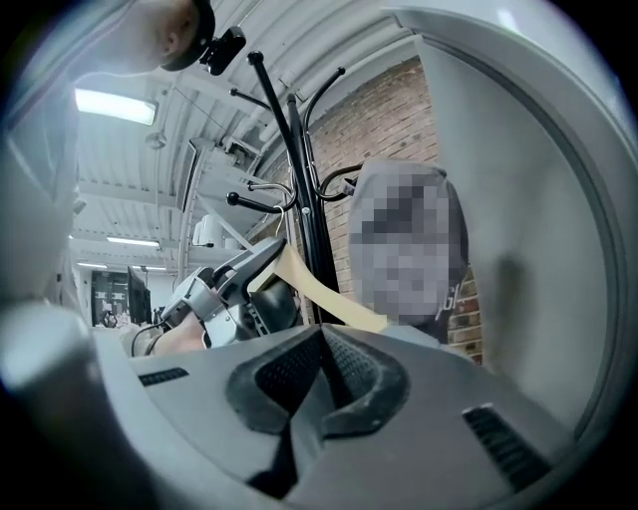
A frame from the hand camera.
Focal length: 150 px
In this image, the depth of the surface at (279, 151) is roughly 134.2 cm.
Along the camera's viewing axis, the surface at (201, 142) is 107.7 cm out.
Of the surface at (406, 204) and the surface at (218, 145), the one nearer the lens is the surface at (406, 204).
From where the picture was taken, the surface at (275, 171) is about 133.8 cm away.
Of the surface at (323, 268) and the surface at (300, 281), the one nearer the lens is the surface at (300, 281).
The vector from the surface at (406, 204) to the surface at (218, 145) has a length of 202.2 cm.
